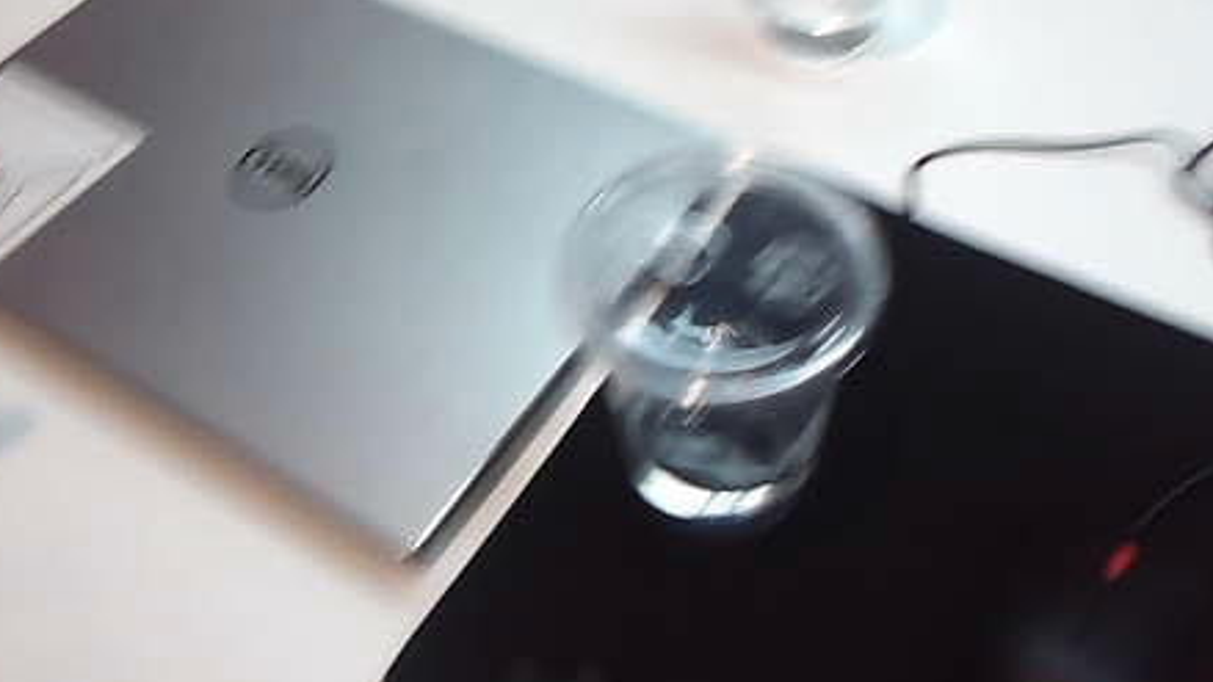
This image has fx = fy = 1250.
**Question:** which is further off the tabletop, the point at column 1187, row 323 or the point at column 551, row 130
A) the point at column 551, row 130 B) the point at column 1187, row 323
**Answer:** A

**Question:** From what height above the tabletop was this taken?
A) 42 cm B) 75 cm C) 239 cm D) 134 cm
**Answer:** A

